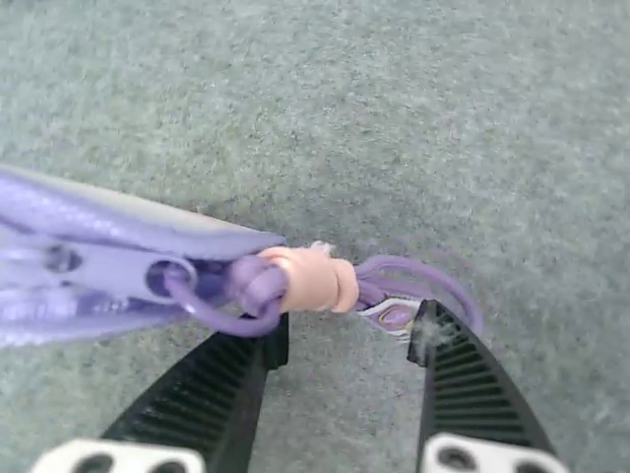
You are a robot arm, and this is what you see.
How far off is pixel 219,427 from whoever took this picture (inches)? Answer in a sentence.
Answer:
The distance from the camera to pixel 219,427 is 3.3 in.
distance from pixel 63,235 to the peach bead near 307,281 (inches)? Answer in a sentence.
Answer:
The estimated distance from the peach bead near 307,281 to pixel 63,235 is 1.9 in.
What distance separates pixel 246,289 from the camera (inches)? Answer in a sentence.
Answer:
The z-distance from the camera to pixel 246,289 is 3.6 in.
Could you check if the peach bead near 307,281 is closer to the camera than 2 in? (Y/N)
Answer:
N
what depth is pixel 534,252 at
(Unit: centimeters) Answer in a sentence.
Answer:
Pixel 534,252 has a depth from the camera of 25.9 cm.
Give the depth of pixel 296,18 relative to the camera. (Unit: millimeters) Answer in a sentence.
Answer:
Seen from the camera, pixel 296,18 lies at a depth of 345 mm.
